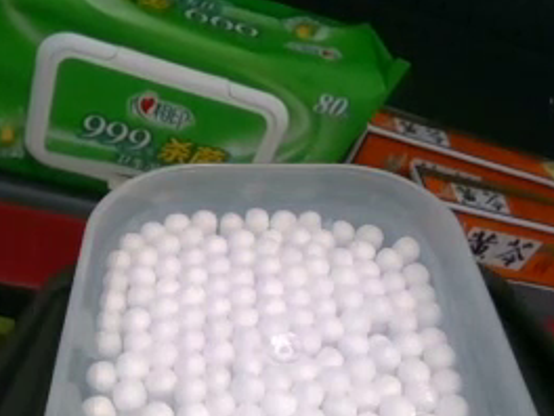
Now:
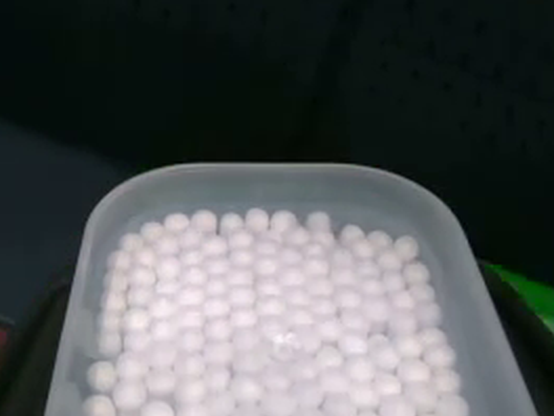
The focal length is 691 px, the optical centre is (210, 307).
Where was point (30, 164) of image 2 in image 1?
out of view
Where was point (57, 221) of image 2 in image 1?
out of view
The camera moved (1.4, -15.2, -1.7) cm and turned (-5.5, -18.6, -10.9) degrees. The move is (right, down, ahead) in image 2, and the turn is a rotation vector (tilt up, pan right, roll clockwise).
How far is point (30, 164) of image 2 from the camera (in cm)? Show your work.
Match in image 1: out of view, so can't triangulate
Depth ≈ 44.0 cm
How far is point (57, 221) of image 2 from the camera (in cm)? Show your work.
Match in image 1: out of view, so can't triangulate
Depth ≈ 41.8 cm
